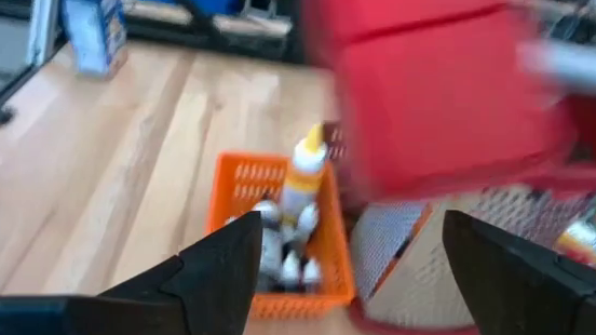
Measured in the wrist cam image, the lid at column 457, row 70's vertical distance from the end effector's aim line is 1.9 inches up.
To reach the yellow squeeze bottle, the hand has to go left.
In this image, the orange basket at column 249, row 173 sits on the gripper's left.
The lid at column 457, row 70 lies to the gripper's right.
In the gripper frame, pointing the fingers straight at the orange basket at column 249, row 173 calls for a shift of 3.1 inches left and 3.0 inches down.
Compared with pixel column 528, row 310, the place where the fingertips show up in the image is higher.
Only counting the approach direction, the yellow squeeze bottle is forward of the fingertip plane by 7.6 inches.
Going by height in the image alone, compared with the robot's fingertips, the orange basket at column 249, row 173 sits higher.
